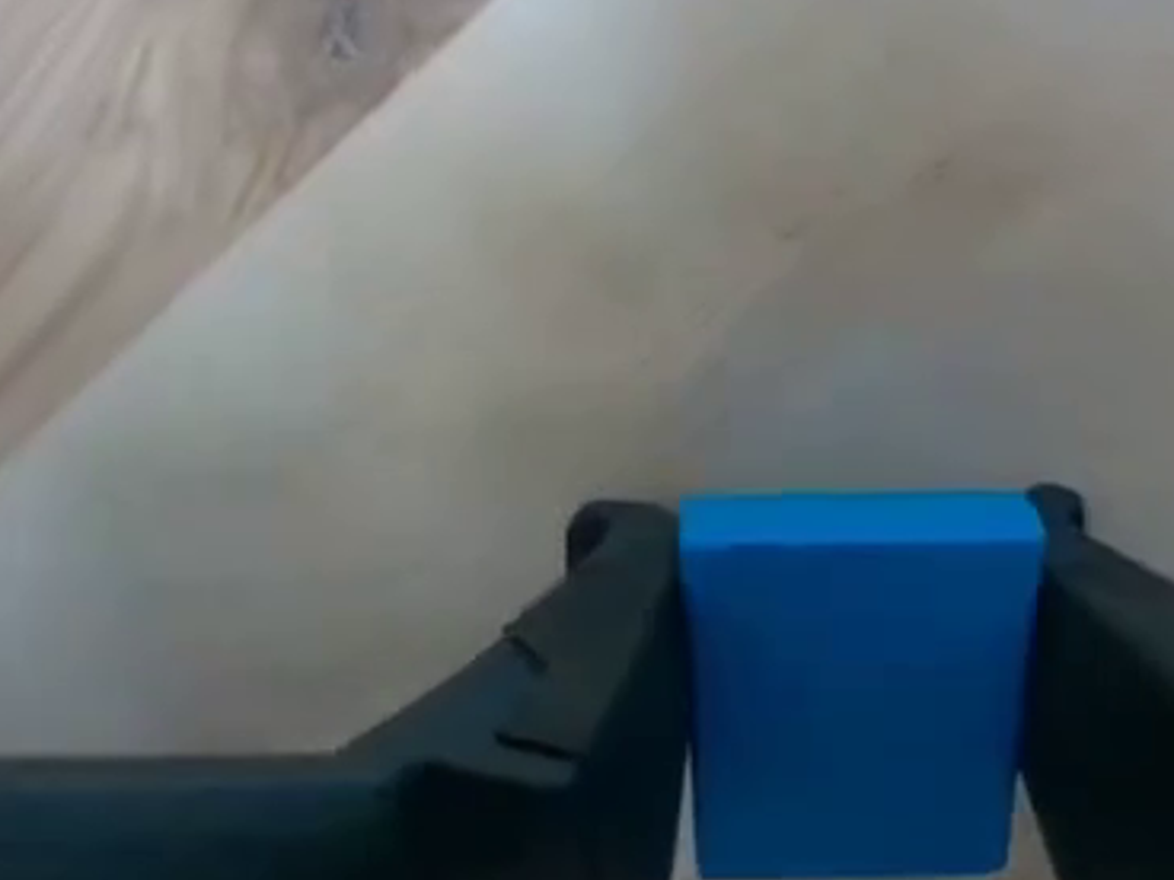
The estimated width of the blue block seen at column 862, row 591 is 2.8 centimetres.
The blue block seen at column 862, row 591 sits 8.6 centimetres from the camera.
